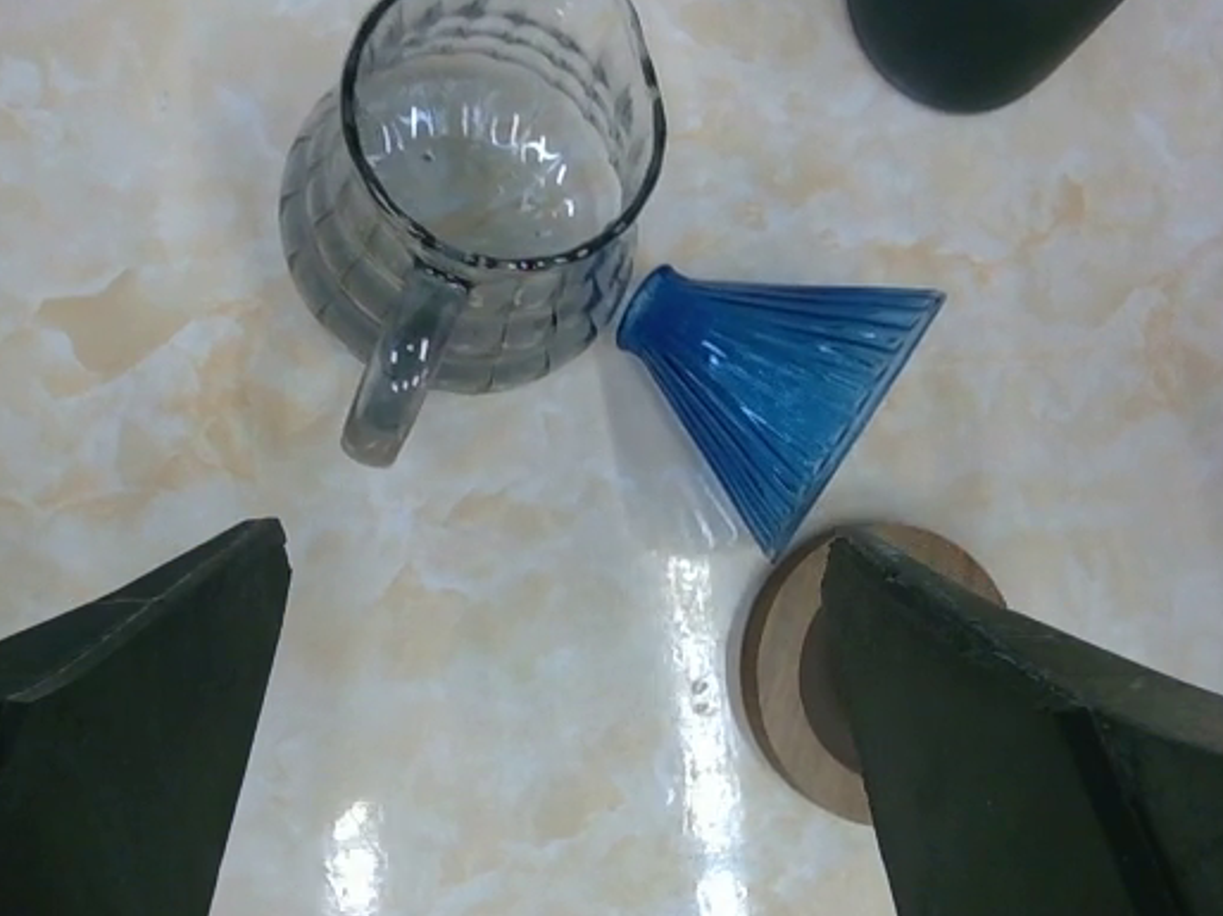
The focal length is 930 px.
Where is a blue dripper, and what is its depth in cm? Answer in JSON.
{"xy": [772, 372], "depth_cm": 27.5}
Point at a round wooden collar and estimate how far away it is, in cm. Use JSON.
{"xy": [798, 722], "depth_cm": 30.0}
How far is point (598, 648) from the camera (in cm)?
30.2
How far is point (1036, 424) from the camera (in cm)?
34.7
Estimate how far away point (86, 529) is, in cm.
27.2
